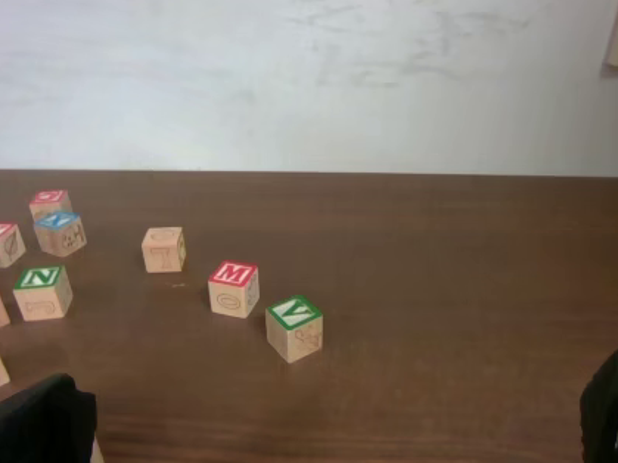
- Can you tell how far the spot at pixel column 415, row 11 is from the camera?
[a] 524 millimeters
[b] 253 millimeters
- [a] 524 millimeters
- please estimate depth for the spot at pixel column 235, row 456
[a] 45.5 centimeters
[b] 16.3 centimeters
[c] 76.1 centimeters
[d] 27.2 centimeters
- [d] 27.2 centimeters
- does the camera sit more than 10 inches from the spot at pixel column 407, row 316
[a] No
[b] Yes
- [b] Yes
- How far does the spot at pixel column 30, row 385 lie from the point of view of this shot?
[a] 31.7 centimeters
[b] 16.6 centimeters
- [a] 31.7 centimeters
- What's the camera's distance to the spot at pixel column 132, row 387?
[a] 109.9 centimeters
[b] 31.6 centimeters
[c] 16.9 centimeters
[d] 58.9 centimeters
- [b] 31.6 centimeters
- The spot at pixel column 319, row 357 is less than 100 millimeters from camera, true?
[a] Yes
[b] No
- [b] No
